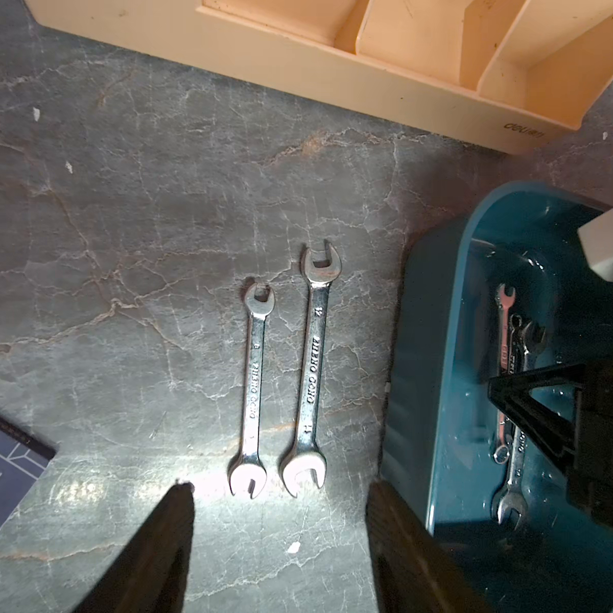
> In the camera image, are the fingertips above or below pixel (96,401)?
below
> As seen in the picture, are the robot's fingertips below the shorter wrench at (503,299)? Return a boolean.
true
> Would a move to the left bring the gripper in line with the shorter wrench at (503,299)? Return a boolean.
false
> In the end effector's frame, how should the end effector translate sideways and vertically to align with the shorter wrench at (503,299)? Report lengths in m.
0.171 right, 0.028 down
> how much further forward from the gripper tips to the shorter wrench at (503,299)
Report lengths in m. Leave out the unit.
0.174
